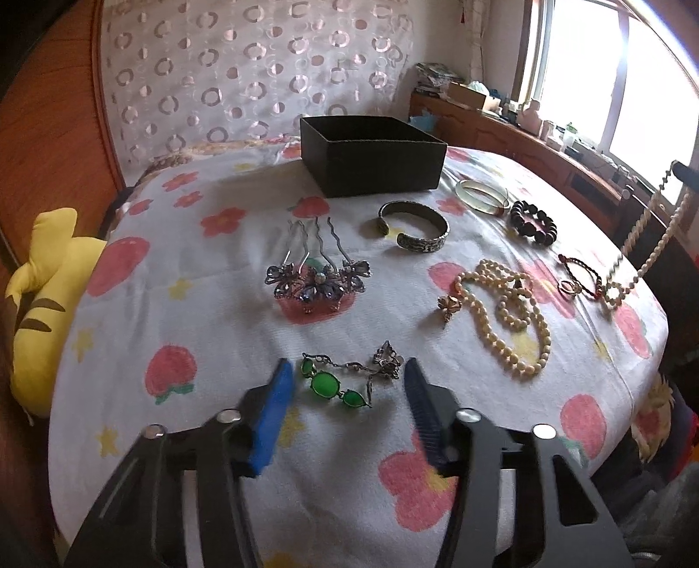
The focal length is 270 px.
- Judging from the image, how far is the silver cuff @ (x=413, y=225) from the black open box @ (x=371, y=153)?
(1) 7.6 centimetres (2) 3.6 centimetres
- 1
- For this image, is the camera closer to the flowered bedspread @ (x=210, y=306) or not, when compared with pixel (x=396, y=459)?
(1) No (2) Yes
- 1
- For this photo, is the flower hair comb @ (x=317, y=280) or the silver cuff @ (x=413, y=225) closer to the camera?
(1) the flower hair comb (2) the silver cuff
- 1
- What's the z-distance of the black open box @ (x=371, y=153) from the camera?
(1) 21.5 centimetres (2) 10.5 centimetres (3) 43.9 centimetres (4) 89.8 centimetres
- 1
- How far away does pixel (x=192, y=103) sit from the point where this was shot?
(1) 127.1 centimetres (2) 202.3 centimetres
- 1
